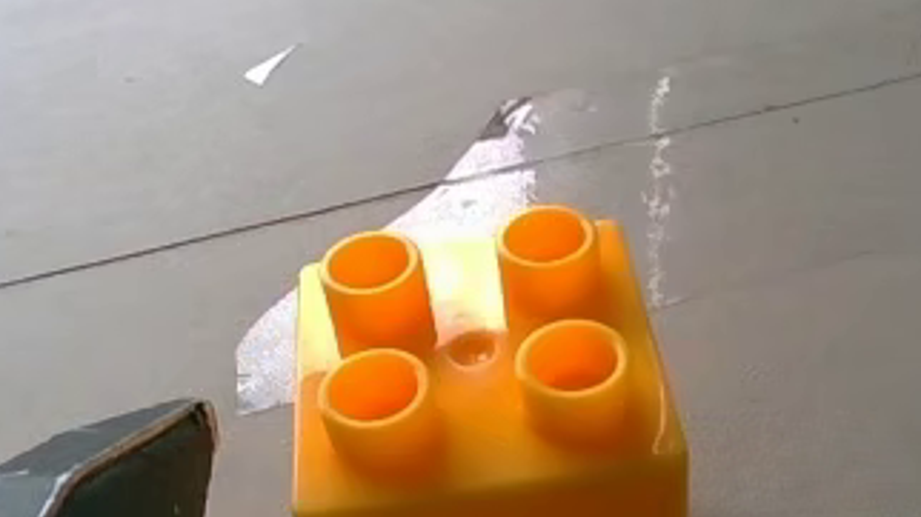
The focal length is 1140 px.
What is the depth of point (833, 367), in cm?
14.2
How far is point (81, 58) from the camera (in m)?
0.232
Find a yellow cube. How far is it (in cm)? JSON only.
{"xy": [487, 427], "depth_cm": 9.4}
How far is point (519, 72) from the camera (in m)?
0.206
